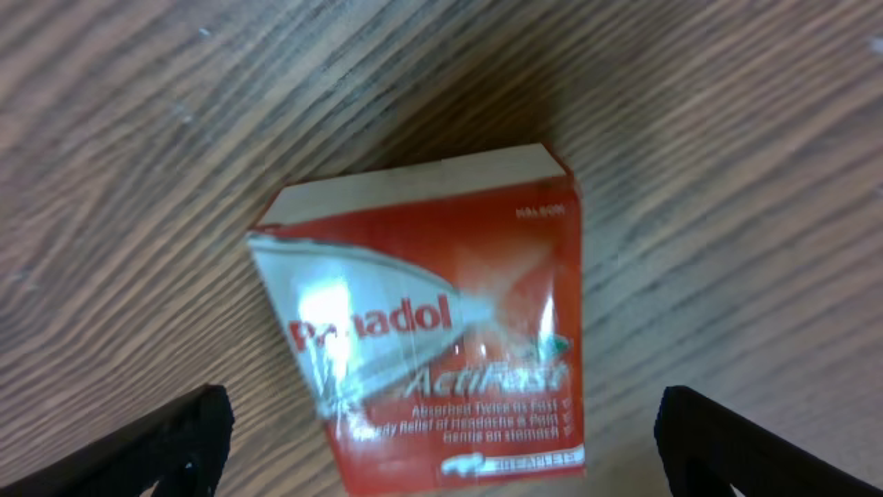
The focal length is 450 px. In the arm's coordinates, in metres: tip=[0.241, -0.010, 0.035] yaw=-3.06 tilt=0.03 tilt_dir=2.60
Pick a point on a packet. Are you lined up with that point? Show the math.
Packet: pixel (418, 256)
Where the gripper would land: (435, 367)
Offset right in the picture ≈ -0.004 m
Offset up in the picture ≈ 0.029 m
Picture right, in the arm's axes = (cos(yaw), sin(yaw)) = (cos(-3.06), sin(-3.06)) = (-0.997, -0.082)
Picture up, in the arm's axes = (-sin(yaw), cos(yaw)) = (0.082, -0.997)
Move = offset right · picture right + offset up · picture up = -0.004 · (-0.997, -0.082) + 0.029 · (0.082, -0.997) = (0.006, -0.029) m
Target = tip + move = (0.241, -0.010) + (0.006, -0.029) = (0.247, -0.039) m
Length of the move = √(0.006² + (-0.029)²) = 0.030 m
Lined up (within 0.02 m)? 0.030 ≥ 0.02, so no
